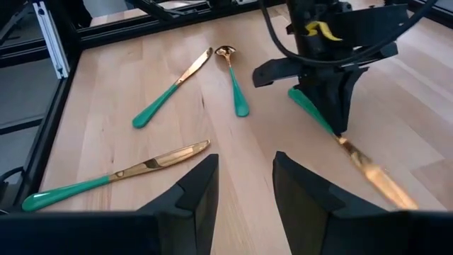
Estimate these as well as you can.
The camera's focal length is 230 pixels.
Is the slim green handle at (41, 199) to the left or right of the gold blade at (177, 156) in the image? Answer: left
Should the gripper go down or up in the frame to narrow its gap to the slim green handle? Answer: down
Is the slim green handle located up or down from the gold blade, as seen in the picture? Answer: down
